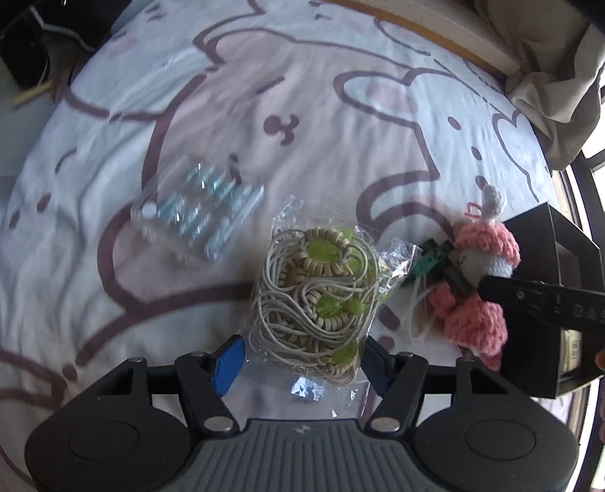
Straight-line distance, point <61, 232> to point <369, 345> (millimetres)? Reply in plain English.
=> Measured in 3D, the distance from point <61, 232> to point <369, 345> is 202 millimeters.
Distance of point <243, 201> from the lens (millimetres)? Reply in plain English.
=> The depth of point <243, 201> is 178 millimeters.
how far away is point <314, 313> from point <243, 201>
I need it in millimetres. Reply in plain English.
=> The vector from point <243, 201> to point <314, 313> has a length of 92 millimeters.
Which of point <421, 324> or point <369, 345> is the shorter distance from the camera? Reply in plain English.
=> Depth-wise, of point <421, 324> and point <369, 345>, the nearer is point <369, 345>.
Along the optical axis, what's the offset from point <314, 313> to point <447, 134> (millimetres)? Reply in plain English.
=> Depth-wise, point <447, 134> exceeds point <314, 313> by 126 millimeters.
